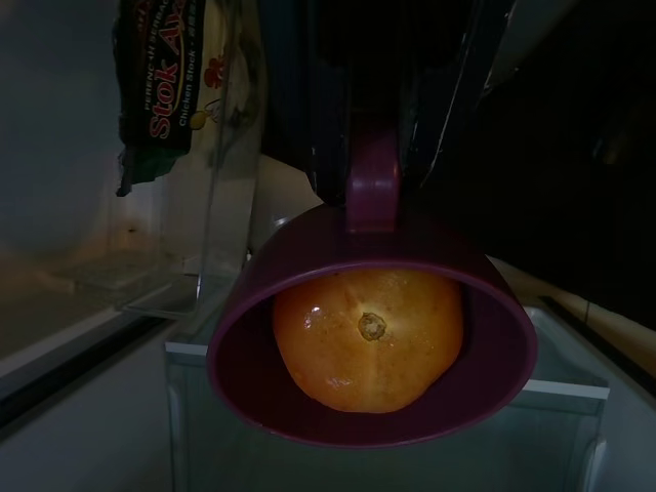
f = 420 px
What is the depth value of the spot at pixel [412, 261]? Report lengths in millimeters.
80 millimeters
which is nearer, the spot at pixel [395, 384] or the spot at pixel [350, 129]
the spot at pixel [350, 129]
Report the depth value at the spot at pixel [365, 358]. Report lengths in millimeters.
115 millimeters
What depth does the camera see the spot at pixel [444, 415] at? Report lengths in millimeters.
134 millimeters
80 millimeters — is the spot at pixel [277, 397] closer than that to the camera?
no
